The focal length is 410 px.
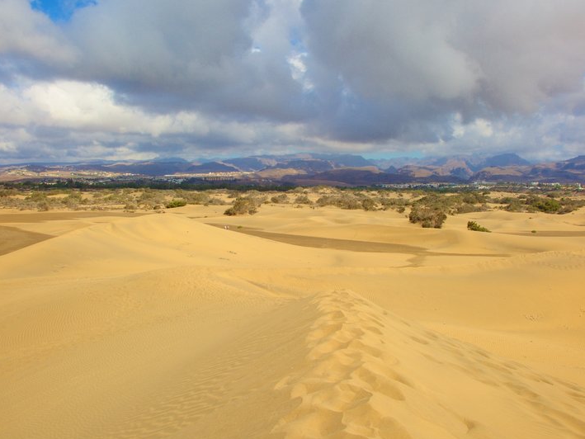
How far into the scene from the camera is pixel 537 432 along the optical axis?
11.6ft

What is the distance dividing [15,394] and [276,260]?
14.3 meters

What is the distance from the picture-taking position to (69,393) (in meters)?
5.68

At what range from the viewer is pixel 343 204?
55165mm

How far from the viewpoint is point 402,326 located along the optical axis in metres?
6.57

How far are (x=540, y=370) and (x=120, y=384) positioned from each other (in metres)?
6.37

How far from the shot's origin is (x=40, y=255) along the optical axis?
1700cm

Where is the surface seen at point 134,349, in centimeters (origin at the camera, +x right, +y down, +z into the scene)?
(-275, 229, 727)

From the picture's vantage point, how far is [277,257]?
20.6 meters

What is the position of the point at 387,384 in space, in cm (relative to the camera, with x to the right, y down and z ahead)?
(83, 144, 350)

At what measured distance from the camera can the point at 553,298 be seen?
12054 millimetres

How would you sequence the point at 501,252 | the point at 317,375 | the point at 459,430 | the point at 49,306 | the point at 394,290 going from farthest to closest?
1. the point at 501,252
2. the point at 394,290
3. the point at 49,306
4. the point at 317,375
5. the point at 459,430

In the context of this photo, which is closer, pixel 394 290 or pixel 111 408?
pixel 111 408

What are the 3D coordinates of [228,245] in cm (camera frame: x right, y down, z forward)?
(-342, 144, 2238)

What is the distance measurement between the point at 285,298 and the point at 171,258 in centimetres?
969

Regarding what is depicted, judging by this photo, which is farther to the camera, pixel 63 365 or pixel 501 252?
pixel 501 252

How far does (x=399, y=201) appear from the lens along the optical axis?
5821cm

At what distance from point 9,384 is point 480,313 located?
10.9 m

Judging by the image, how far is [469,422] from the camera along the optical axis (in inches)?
133

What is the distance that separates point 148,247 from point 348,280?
1115 centimetres

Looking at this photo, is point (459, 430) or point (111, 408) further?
point (111, 408)

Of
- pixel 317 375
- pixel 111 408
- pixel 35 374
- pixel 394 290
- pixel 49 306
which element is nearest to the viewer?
pixel 317 375

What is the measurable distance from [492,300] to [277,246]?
1354cm
